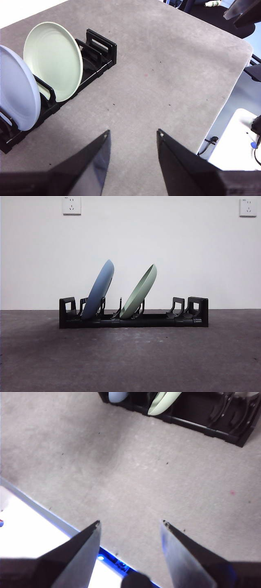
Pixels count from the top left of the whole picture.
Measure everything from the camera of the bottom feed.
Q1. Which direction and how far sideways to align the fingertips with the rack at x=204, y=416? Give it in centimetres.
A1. 17.8cm right.

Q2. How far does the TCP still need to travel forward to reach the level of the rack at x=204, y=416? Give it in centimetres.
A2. 38.2cm.

